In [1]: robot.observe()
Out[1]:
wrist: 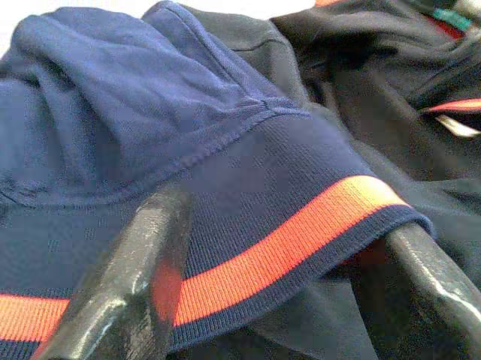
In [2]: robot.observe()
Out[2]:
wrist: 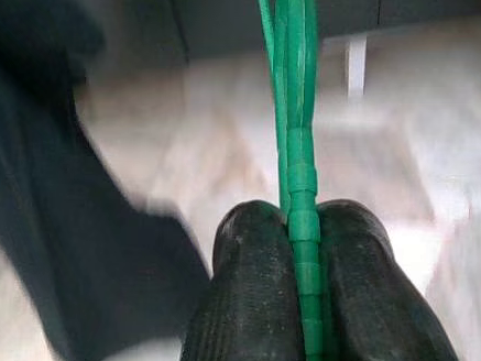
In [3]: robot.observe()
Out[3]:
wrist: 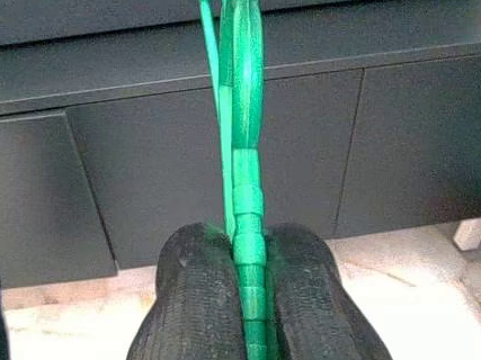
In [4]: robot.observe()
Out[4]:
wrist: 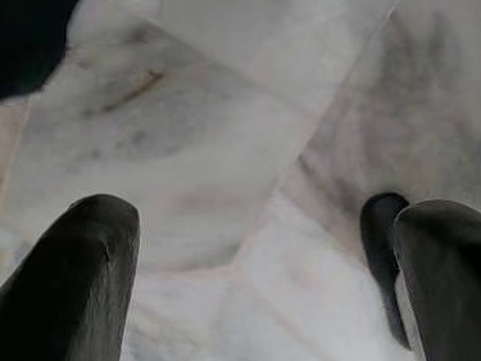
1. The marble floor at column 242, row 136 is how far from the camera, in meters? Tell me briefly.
I'd estimate 0.643 metres.
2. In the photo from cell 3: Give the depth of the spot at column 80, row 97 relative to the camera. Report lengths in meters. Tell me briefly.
I'd say 0.570 metres.
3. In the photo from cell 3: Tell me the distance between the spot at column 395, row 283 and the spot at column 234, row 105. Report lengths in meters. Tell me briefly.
1.028 metres
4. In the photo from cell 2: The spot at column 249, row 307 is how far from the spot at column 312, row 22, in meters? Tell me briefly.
Somewhere around 0.065 metres.
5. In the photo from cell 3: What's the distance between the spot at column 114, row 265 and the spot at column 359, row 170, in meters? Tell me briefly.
Best guess: 0.435 metres.
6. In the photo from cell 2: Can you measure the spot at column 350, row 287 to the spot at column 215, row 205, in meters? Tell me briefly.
About 0.938 metres.
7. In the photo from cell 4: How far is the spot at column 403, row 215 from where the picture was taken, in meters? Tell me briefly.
Looks like 0.101 metres.
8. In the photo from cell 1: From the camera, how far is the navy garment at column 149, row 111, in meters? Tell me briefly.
Its depth is about 0.117 metres.
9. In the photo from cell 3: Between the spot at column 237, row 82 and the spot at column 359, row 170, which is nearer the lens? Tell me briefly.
The spot at column 237, row 82 is closest.
